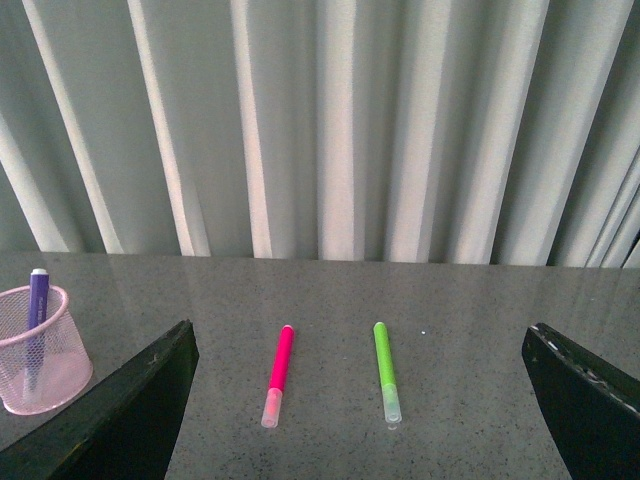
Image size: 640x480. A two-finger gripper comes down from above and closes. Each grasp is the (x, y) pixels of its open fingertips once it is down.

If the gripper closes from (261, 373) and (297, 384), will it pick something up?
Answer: Yes

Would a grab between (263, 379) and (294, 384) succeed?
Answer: Yes

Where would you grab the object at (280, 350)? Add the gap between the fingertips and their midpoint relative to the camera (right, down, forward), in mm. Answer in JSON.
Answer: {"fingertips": [[264, 372], [296, 373]], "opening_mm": 36, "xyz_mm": [-44, 141, 437]}

